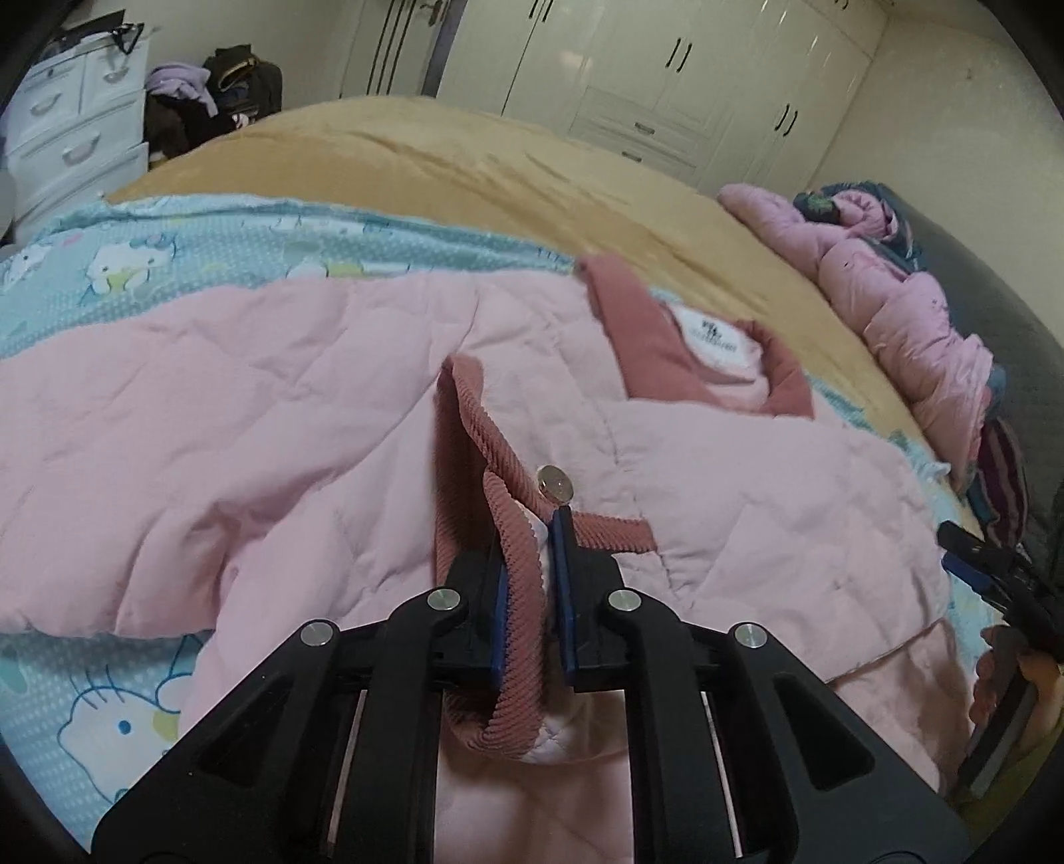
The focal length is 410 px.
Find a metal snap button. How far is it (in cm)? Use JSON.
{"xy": [554, 480], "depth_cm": 14.3}
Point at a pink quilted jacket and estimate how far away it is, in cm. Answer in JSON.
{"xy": [300, 413], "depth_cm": 13.6}
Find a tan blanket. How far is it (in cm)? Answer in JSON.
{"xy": [466, 167], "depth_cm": 51.6}
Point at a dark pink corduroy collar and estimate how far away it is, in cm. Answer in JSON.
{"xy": [665, 346], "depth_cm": 25.8}
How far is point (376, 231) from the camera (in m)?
0.304
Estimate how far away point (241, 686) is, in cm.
4.7
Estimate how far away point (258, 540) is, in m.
0.106
